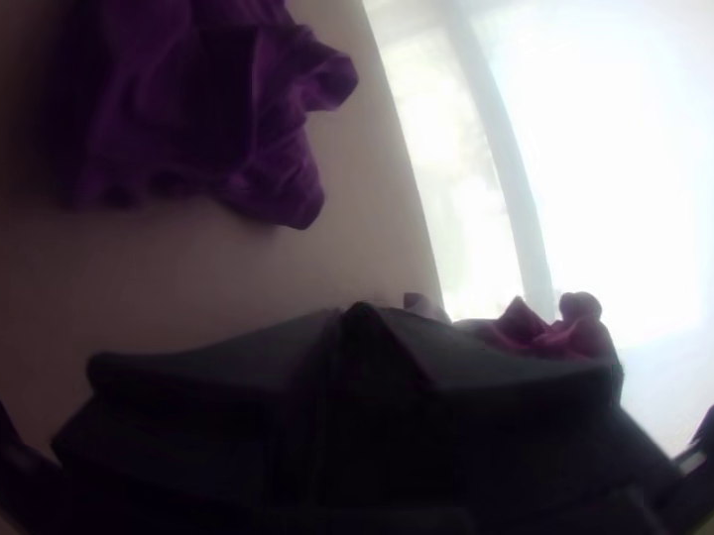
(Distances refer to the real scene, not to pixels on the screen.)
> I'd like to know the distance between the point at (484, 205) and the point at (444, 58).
That's roughly 32.4 centimeters.
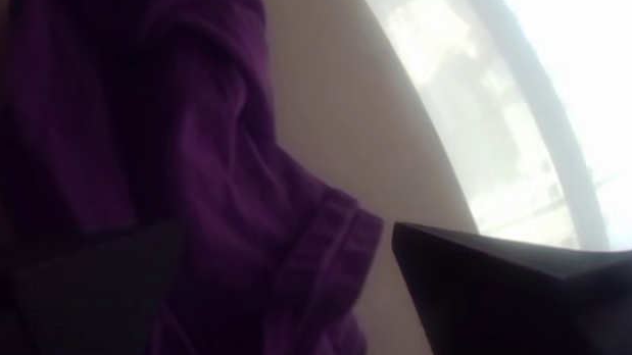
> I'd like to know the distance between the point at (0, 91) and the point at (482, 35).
That's roughly 65.9 centimeters.
